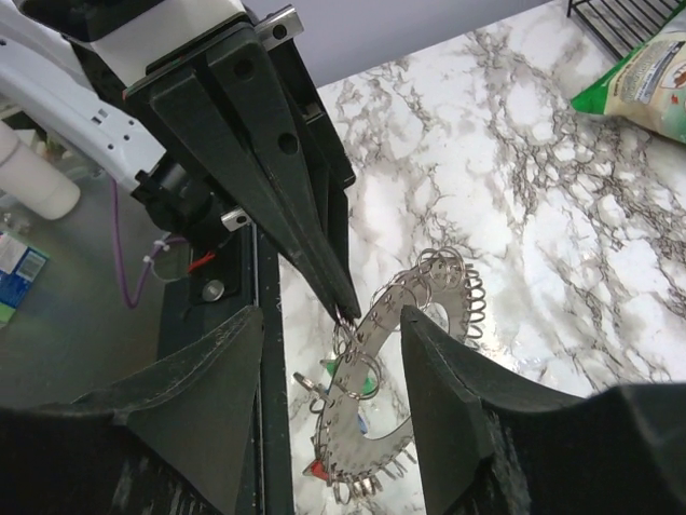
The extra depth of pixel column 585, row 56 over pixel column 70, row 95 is 14.2 cm.
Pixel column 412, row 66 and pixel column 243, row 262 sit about 39.6 cm from each other.
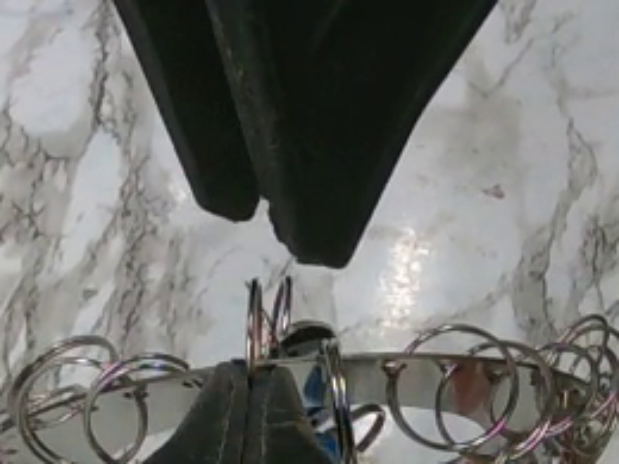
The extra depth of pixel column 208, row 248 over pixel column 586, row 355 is 7.2 cm.
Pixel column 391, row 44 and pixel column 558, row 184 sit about 27.4 cm from each other.
